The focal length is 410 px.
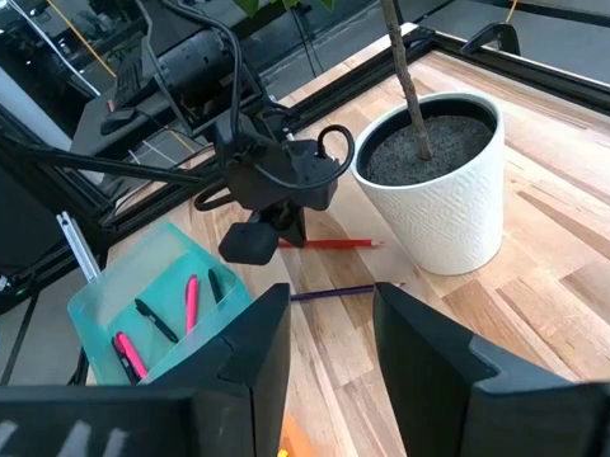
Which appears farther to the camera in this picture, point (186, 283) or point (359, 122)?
point (359, 122)

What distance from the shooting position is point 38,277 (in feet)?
2.700

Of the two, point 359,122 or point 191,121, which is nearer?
point 191,121

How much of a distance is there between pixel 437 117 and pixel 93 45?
3809mm

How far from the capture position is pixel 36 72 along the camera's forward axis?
3.335 meters

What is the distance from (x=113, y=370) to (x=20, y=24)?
377.9cm

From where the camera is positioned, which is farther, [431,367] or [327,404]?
[327,404]

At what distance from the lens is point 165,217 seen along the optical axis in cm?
78.9

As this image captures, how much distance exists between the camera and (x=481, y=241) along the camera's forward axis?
0.380 meters

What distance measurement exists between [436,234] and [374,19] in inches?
142.36

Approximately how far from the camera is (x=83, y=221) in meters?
0.765

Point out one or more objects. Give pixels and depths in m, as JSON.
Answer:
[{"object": "plant pot", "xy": [441, 184], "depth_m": 0.314}]

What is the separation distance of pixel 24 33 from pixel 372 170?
3920 mm

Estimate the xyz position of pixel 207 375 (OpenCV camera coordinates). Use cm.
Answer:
(-1.4, 2.1, 5.9)

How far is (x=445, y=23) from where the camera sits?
2969 millimetres

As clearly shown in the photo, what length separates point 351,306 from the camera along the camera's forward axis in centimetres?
44.5

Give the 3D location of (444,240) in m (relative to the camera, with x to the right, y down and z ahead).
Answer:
(0.124, 0.011, 0.369)

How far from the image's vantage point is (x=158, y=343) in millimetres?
540
